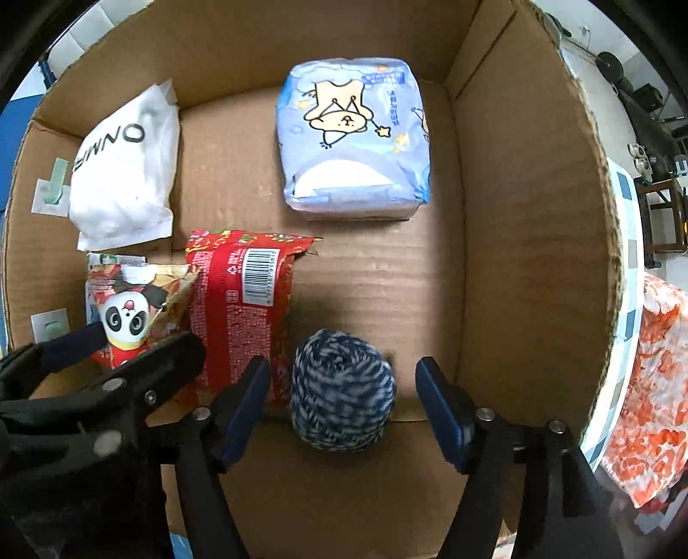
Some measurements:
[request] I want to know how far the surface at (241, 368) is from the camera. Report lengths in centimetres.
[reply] I'd estimate 13.7 cm.
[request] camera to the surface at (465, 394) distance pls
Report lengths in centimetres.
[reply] Roughly 8.4 cm.
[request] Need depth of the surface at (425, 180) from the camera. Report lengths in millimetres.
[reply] About 117 mm from the camera.
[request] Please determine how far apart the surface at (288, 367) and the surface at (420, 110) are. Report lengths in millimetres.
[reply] Close to 163 mm.
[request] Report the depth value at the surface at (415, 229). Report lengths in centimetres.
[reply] It's about 15.2 cm away.
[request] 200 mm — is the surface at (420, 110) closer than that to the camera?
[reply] yes
